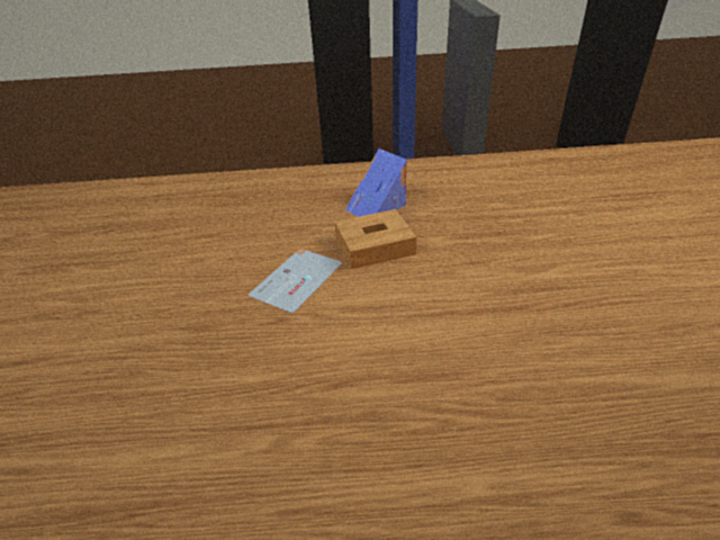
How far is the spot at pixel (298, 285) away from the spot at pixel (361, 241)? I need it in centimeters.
7.7
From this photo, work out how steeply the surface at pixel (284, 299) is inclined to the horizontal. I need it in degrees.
0
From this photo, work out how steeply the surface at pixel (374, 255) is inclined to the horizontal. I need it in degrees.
90
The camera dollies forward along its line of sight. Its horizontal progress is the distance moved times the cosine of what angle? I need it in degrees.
38
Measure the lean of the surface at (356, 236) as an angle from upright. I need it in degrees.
89
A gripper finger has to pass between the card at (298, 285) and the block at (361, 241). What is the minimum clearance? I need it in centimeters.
0.6
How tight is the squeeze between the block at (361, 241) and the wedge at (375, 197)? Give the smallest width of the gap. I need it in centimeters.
1.6
